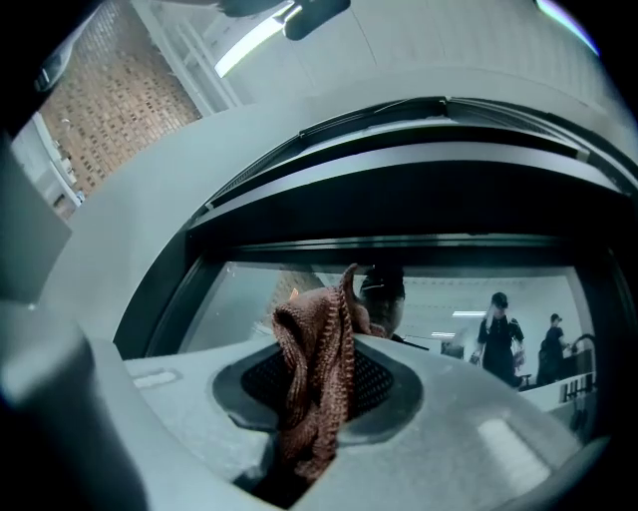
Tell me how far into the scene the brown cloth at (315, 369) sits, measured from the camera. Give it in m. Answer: 0.073 m from the camera.
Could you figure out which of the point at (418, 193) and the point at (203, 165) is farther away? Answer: I think the point at (203, 165).
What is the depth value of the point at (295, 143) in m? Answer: About 0.700 m from the camera.
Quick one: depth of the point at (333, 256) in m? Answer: I'd estimate 0.213 m.
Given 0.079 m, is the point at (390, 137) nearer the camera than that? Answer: No
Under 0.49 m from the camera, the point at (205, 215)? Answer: Yes
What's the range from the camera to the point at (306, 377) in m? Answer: Close to 0.070 m.
